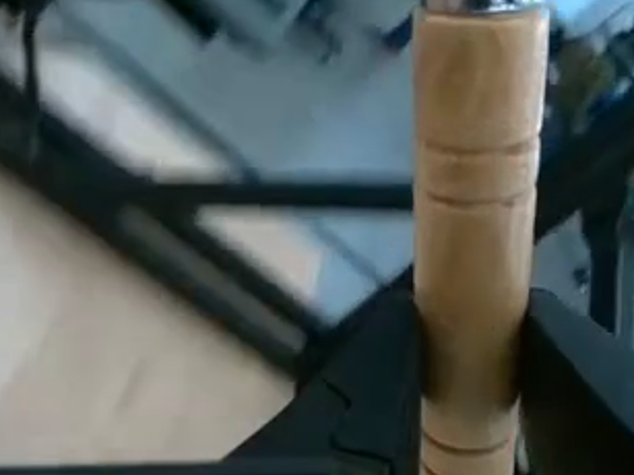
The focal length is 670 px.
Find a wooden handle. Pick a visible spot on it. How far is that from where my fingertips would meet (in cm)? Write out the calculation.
Where the fingertips would meet: at (459, 316), depth ≈ 11.0 cm
Wooden handle: at (482, 50), depth ≈ 8.0 cm
Ahead = object depth - fingertip depth = 8.0 - 11.0 = -3.0 cm
Right of the fingertips ≈ 0.0 cm
Down from the fingertips ≈ -3.7 cm
Total distance = √(ahead² + right² + down²) = √((-3.0)² + 0.0² + (-3.7)²) = 4.8 cm
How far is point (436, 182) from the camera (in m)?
0.086
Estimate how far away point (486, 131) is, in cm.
8.3
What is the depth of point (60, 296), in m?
0.411
